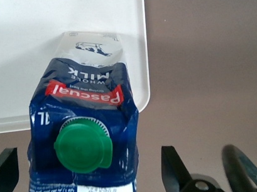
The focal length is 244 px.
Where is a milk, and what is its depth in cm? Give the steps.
Pixel: (82, 112)
Opposite edges: (30, 119), (137, 119)
Apparent size = 137 − 30 = 107 px
Real size ≈ 6.8 cm
Depth = focal length × real size / apparent size = 244 × 6.8 / 107 = 15.5 cm
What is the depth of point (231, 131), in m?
0.39
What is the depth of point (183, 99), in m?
0.37
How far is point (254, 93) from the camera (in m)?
0.37
